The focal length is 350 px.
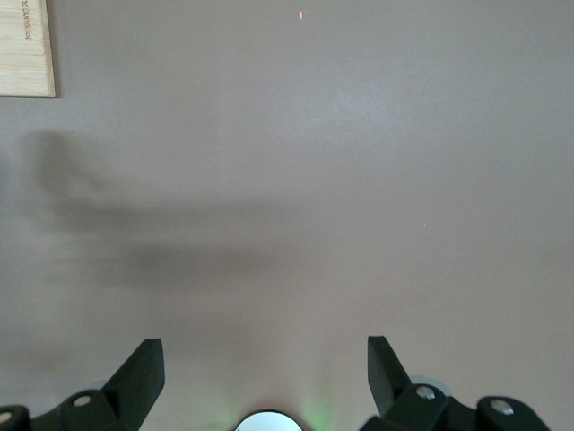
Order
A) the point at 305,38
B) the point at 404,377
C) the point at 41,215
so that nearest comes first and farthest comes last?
the point at 404,377 → the point at 305,38 → the point at 41,215

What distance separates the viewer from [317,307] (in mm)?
656

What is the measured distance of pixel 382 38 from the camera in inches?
21.98

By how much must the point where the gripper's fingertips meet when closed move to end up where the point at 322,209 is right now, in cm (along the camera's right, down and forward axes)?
(7.0, -7.3, 45.4)

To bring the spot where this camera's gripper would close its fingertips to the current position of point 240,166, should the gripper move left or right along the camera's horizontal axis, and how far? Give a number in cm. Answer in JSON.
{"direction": "left", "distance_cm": 7.3}

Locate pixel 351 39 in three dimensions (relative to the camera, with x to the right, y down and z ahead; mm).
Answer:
(100, -288, 560)

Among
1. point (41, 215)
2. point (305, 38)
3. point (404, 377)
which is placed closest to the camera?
point (404, 377)

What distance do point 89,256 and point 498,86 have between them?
2.556 feet

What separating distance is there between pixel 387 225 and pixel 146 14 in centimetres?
53.6

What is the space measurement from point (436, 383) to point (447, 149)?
458 millimetres

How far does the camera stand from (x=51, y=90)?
574mm

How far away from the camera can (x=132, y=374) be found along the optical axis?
12.0 cm

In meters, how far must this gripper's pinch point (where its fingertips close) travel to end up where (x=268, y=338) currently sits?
0.54

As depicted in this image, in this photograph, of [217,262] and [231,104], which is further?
[217,262]

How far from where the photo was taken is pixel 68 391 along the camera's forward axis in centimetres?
70.4

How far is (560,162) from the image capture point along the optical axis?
0.59 m

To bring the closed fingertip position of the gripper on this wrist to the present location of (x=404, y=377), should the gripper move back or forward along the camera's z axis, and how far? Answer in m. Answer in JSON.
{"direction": "back", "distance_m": 0.049}

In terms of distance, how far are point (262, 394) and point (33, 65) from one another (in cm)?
72.0

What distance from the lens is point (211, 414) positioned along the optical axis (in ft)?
2.33

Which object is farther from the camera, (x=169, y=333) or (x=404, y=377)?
(x=169, y=333)

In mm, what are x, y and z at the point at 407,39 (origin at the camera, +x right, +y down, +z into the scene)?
(192, -287, 558)

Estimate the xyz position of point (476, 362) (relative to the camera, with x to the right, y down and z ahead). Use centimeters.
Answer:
(36.7, 28.5, 67.4)

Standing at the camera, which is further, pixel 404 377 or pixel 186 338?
pixel 186 338

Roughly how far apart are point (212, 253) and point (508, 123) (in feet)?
1.84

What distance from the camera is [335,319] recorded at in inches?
26.01

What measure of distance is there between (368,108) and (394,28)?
0.13 m

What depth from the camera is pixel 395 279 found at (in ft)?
2.11
